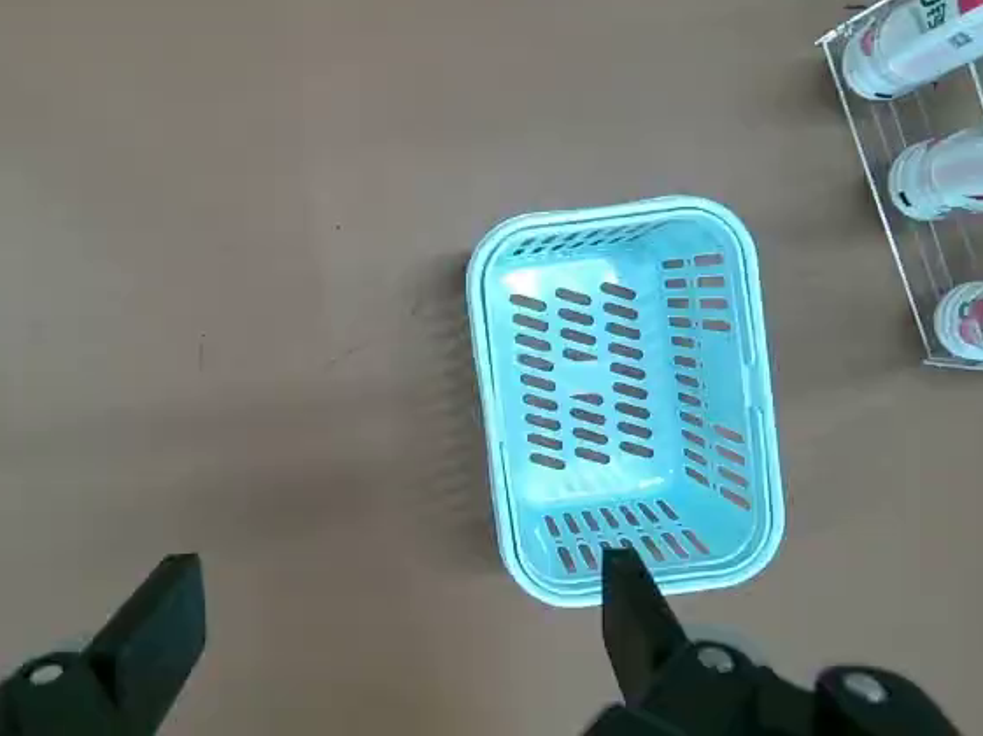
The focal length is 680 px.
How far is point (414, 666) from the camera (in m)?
0.619
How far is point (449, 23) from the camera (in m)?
0.599
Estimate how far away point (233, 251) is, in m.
0.603
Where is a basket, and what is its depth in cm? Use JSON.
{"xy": [621, 328], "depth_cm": 60.7}
